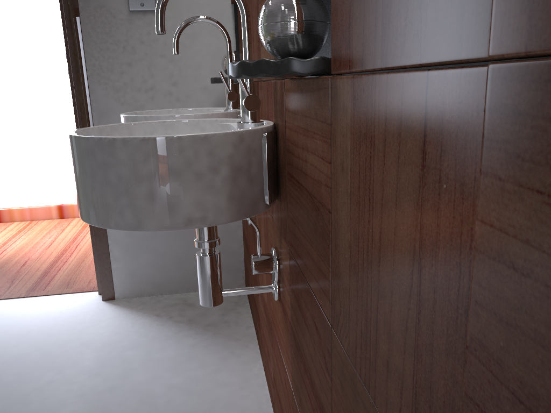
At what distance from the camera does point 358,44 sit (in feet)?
1.46

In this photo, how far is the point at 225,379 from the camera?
158cm

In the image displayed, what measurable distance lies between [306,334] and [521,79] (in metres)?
0.65

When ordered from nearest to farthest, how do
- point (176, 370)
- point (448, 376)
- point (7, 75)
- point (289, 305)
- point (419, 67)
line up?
point (448, 376) < point (419, 67) < point (289, 305) < point (176, 370) < point (7, 75)

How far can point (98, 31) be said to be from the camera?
193 centimetres

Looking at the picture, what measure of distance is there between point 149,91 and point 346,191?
1684 mm

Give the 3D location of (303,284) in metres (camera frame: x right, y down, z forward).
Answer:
(0.05, 0.13, 0.80)

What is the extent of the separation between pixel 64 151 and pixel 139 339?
85.2 inches

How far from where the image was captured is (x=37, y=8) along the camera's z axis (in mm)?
3273

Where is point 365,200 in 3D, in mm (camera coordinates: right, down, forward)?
(86, -5, 454)

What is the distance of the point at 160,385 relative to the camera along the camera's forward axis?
5.14ft

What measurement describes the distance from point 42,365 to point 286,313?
1.15 metres

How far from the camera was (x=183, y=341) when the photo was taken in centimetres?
183

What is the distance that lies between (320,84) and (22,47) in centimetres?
341

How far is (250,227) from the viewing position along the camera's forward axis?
175cm

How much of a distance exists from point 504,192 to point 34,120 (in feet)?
12.3

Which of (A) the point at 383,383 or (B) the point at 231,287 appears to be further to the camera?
(B) the point at 231,287

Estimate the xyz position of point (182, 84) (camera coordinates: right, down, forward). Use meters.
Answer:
(-0.40, -0.52, 2.03)

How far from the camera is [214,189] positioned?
845mm

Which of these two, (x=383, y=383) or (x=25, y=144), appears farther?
(x=25, y=144)

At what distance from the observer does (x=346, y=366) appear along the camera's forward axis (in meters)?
0.56

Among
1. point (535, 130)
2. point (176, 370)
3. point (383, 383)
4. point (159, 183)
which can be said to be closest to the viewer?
point (535, 130)

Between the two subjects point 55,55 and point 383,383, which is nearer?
point 383,383
